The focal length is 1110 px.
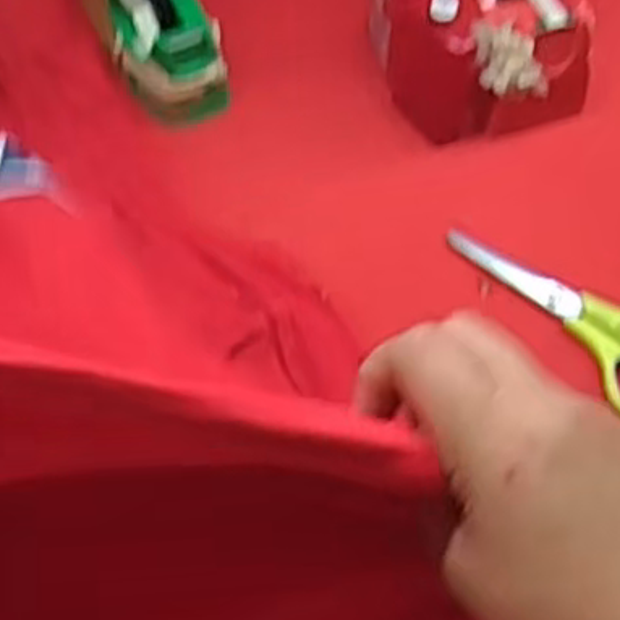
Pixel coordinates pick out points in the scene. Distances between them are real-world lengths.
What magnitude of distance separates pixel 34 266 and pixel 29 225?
39 mm

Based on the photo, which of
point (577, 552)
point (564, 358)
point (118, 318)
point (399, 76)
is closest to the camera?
point (577, 552)

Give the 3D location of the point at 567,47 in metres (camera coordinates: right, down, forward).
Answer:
(0.171, -0.174, 0.737)

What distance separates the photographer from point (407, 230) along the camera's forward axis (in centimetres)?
75.2

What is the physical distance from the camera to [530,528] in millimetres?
339

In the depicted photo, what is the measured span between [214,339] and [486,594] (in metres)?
0.289

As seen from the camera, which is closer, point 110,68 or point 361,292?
point 361,292

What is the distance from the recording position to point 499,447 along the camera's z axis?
0.343 m

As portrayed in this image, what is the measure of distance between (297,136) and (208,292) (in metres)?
0.193

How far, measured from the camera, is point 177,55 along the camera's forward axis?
74.8 cm

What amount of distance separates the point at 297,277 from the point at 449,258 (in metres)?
0.107

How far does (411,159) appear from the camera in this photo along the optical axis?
0.783 meters

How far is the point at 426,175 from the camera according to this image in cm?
77.6

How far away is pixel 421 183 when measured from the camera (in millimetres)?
771

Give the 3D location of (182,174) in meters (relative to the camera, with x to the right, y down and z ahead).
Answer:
(-0.090, -0.096, 0.778)

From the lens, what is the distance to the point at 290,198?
2.526 feet

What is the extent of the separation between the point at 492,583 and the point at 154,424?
118mm

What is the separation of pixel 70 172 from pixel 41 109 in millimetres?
52

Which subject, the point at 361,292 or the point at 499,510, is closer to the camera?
the point at 499,510

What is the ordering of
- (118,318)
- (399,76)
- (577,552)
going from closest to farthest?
(577,552) → (118,318) → (399,76)

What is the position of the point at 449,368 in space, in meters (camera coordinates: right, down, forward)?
(0.046, 0.019, 0.362)

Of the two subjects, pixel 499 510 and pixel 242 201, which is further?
pixel 242 201

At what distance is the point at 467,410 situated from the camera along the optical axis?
1.149ft
